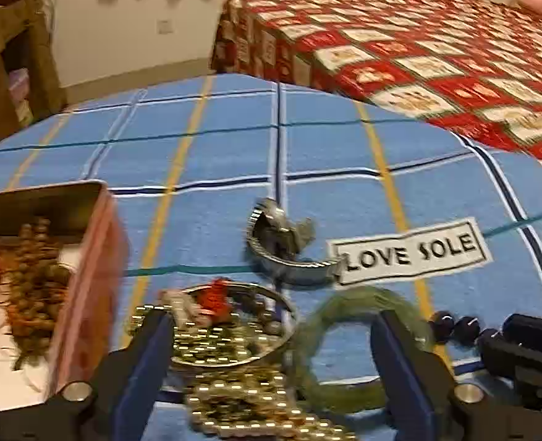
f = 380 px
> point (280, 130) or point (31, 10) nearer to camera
point (280, 130)
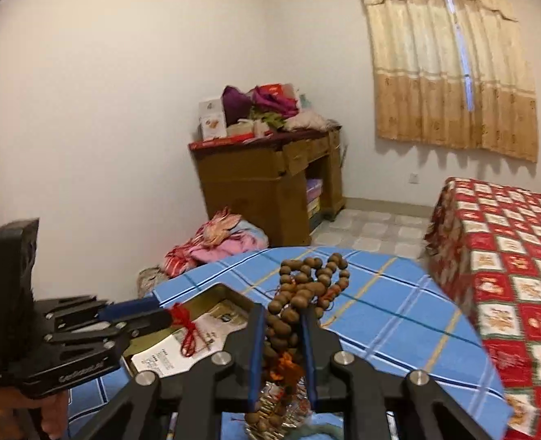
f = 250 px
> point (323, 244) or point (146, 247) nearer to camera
point (146, 247)
